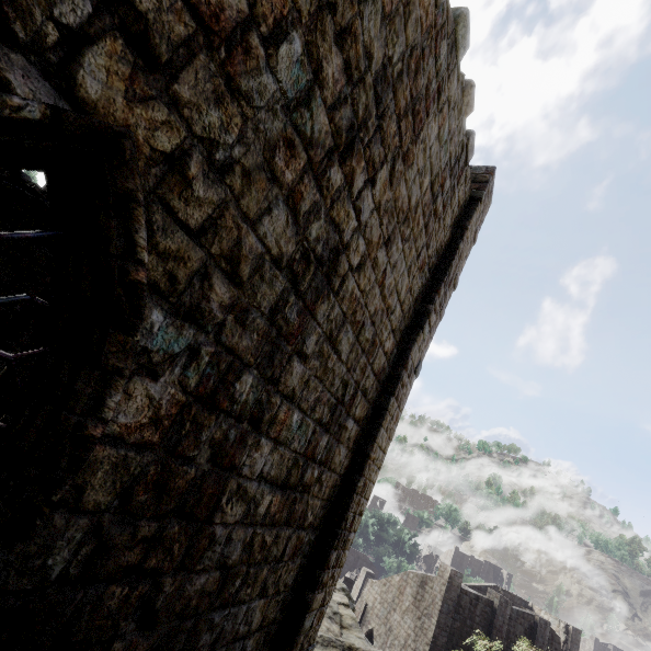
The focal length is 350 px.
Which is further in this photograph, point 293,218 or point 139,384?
point 293,218

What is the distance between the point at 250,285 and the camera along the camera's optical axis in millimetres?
3147

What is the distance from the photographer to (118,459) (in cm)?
246

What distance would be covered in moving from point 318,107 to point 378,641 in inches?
1572

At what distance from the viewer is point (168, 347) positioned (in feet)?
8.46

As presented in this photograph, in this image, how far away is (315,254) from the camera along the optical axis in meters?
3.89

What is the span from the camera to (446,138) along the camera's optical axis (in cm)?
648

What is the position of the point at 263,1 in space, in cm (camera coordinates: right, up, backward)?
(-43, 225, -244)

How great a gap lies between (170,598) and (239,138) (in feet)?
13.3

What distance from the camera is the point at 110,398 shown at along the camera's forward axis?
2.30 m

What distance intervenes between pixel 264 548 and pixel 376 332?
3643 mm

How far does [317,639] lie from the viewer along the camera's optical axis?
865 cm

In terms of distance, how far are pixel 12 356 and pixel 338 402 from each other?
412 cm

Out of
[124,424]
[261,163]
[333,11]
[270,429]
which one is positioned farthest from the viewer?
[270,429]

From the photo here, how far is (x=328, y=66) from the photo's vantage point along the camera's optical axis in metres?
3.20

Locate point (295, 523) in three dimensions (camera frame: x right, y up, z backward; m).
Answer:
(-0.45, -2.95, -5.25)

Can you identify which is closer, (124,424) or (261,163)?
(124,424)

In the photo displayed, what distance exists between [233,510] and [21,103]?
374 centimetres

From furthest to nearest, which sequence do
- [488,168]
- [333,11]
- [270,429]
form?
1. [488,168]
2. [270,429]
3. [333,11]

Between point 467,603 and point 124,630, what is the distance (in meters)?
33.5

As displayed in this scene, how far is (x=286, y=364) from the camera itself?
396 cm

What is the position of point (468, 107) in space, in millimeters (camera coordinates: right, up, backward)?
(2840, 4319, -6936)

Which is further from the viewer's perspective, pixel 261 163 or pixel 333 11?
pixel 333 11
